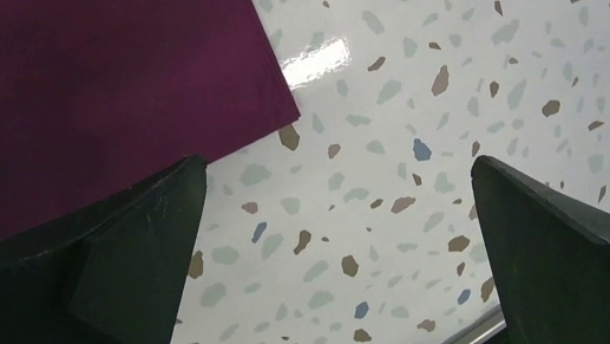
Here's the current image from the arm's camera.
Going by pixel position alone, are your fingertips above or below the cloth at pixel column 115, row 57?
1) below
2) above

1)

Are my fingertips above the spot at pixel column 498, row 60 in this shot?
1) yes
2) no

2)

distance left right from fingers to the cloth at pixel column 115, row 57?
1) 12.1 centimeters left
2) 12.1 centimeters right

1)

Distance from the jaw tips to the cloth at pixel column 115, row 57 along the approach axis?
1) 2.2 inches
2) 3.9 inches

2)

